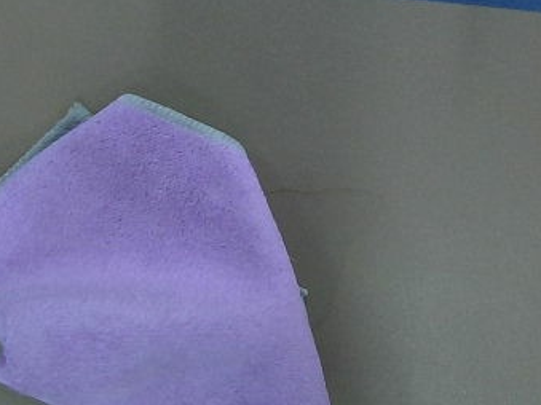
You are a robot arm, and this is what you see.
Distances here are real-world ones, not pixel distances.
If I drew a straight line from the point at (382, 0) to the point at (227, 342), how long would it be? Reply in plain English.
Straight line: 15.7 cm.

If I drew a straight line from the point at (294, 359) to the point at (270, 78), how long would it be? Reply in plain English.
Straight line: 12.0 cm.

If I drew a straight line from the point at (391, 70) to the point at (168, 332), how long would it be? Reply in plain English.
Straight line: 14.4 cm.

Range to the point at (294, 359)? Reply in plain English.
Around 30.0 cm.

Please tell me the depth of the point at (168, 332) as seen from the camera. Reply in plain English.
Somewhere near 27.6 cm.

